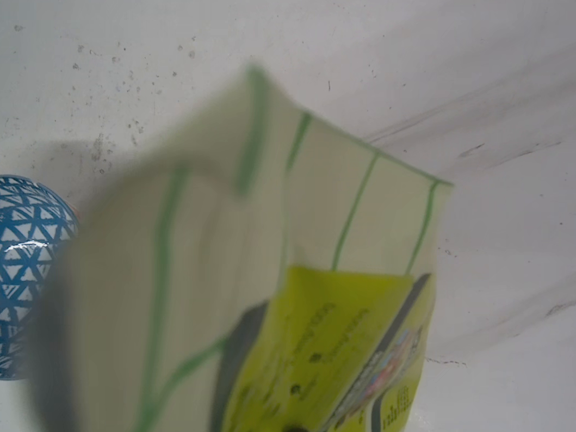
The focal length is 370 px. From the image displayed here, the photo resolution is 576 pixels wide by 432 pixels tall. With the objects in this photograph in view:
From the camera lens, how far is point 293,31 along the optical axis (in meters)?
0.27

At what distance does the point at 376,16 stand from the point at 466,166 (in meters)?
0.11

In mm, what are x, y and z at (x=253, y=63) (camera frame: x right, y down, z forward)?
(-25, -100, 269)

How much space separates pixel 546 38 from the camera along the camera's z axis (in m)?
0.25

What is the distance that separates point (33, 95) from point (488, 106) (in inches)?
13.22

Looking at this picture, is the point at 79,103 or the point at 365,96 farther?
the point at 79,103

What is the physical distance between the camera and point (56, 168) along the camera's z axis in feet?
0.93

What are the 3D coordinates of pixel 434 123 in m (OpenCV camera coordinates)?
(0.097, -0.057, 0.250)

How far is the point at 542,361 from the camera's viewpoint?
0.23m

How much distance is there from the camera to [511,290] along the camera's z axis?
234mm

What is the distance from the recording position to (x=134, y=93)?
281mm

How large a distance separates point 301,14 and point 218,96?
3.11 inches

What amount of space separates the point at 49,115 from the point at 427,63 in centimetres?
28.3

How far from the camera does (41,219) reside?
234 millimetres

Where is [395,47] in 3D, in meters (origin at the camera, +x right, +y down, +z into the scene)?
(0.073, -0.106, 0.258)

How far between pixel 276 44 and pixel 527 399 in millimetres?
277

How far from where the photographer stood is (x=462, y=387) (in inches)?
9.14

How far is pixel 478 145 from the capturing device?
0.24 m

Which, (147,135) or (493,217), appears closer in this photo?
(493,217)

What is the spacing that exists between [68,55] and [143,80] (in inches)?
2.62
